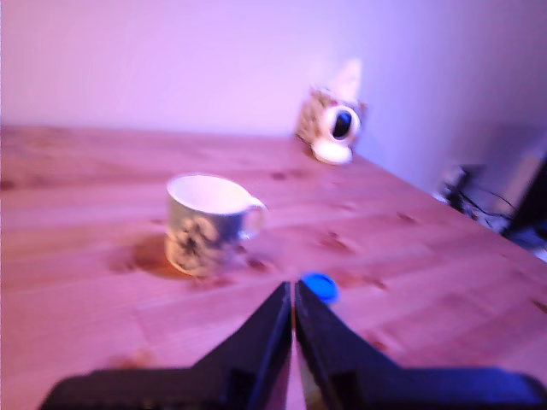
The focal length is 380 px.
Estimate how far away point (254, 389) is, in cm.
6.5
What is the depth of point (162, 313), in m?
0.334
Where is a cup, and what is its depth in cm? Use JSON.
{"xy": [209, 219], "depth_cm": 37.2}
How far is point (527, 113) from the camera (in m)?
1.499
